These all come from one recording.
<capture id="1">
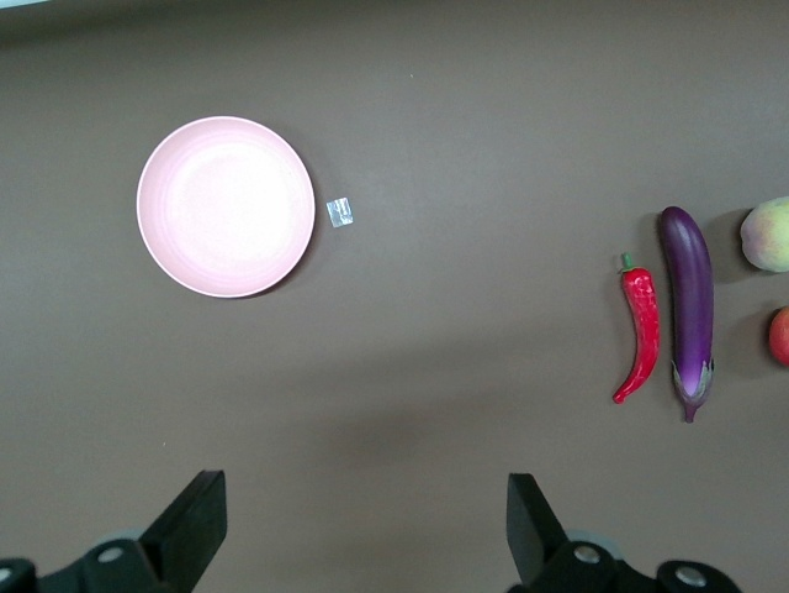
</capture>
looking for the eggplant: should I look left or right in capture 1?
Right
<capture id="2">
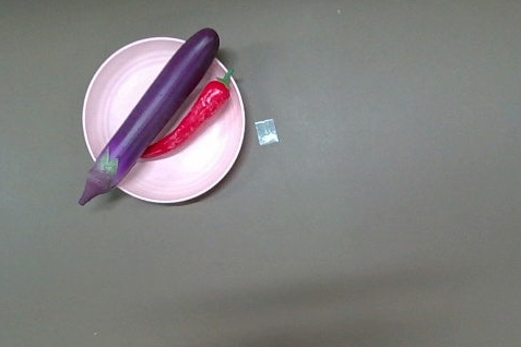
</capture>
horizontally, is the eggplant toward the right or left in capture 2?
Left
